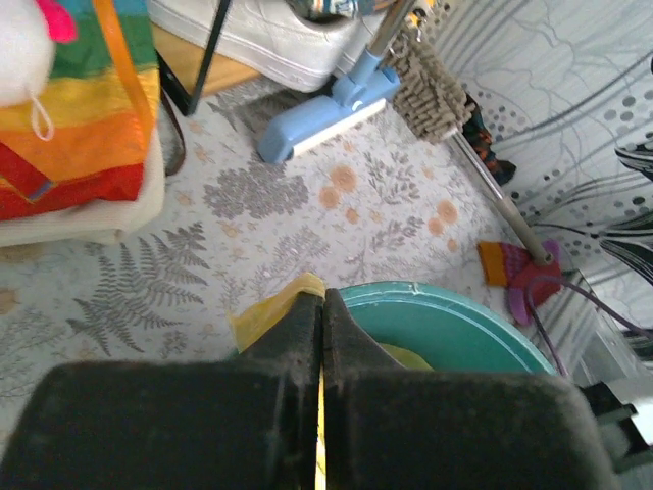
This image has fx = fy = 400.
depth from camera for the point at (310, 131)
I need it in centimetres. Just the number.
46.8

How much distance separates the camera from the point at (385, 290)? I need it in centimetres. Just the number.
18.0

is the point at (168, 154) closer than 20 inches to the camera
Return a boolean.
True

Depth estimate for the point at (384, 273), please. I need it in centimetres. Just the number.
52.9

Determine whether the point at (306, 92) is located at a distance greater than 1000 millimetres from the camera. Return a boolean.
False

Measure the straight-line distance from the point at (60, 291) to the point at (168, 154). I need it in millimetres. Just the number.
179

